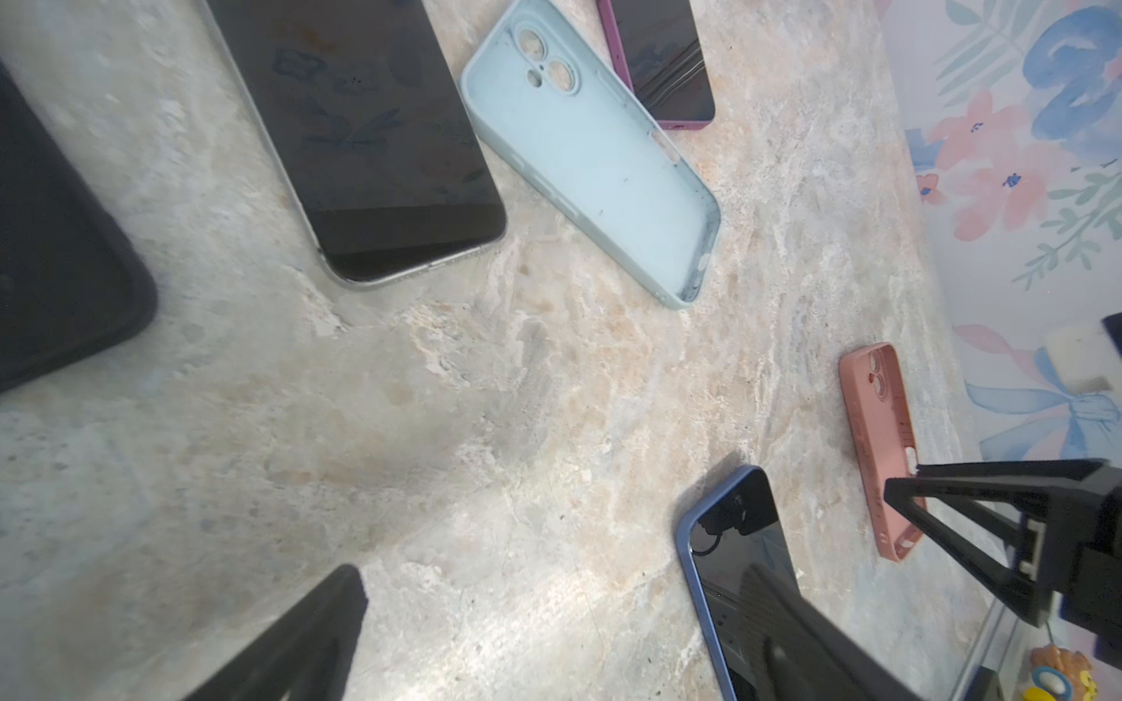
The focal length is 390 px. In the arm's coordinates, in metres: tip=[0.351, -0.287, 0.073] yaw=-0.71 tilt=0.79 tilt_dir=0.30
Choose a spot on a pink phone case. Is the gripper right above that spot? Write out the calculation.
Pink phone case: pixel (609, 33)
Where the gripper would land: (469, 533)
Error right in the image ≈ 0.067 m
Error up in the image ≈ 0.234 m
Image right, in the arm's axes = (cos(yaw), sin(yaw)) = (cos(-0.71), sin(-0.71)) = (0.758, -0.652)
Image up, in the arm's axes = (-sin(yaw), cos(yaw)) = (0.652, 0.758)
Move = error right · image right + error up · image up = 0.067 · (0.758, -0.652) + 0.234 · (0.652, 0.758) = (0.203, 0.134) m
Goal = tip + move = (0.351, -0.287) + (0.203, 0.134) = (0.554, -0.153) m
Length of the move = √(0.203² + 0.134²) = 0.243 m
Lined up (within 0.02 m)? 0.243 ≥ 0.02, so no
